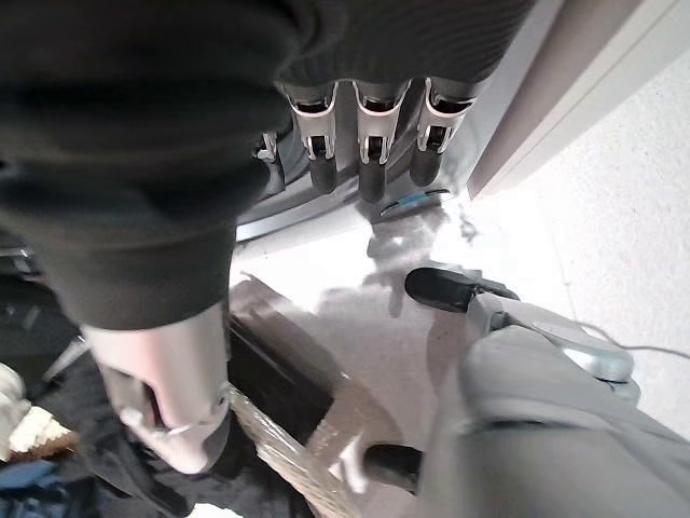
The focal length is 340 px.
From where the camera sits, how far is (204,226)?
0.062m

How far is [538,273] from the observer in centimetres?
57.3

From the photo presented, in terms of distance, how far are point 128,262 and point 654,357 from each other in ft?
2.453

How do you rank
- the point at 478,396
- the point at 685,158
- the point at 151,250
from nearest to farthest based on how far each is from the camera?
the point at 151,250 < the point at 478,396 < the point at 685,158

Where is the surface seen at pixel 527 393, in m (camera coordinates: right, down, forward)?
(0.108, 0.064, 0.186)

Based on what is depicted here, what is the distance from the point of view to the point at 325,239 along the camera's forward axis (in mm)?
646

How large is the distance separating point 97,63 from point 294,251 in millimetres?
615

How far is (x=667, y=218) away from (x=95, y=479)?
851 mm

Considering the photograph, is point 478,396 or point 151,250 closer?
point 151,250

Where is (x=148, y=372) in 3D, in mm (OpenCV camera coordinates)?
(-46, 25, 87)

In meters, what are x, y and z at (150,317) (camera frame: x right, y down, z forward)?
(-0.038, 0.009, 0.073)

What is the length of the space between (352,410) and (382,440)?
2.85 inches

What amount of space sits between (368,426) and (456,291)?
0.286m

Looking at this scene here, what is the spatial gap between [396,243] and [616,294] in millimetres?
361

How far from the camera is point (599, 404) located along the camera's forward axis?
0.582ft

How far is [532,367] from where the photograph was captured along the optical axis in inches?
8.48

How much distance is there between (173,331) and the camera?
3.09 inches

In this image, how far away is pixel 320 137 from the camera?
14.1 cm

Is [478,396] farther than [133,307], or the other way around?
[478,396]

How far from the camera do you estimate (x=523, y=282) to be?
577 mm

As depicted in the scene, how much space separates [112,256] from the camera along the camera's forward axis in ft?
0.200

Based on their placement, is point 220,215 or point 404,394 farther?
point 404,394

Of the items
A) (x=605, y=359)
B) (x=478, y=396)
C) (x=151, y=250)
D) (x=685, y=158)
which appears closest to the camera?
(x=151, y=250)
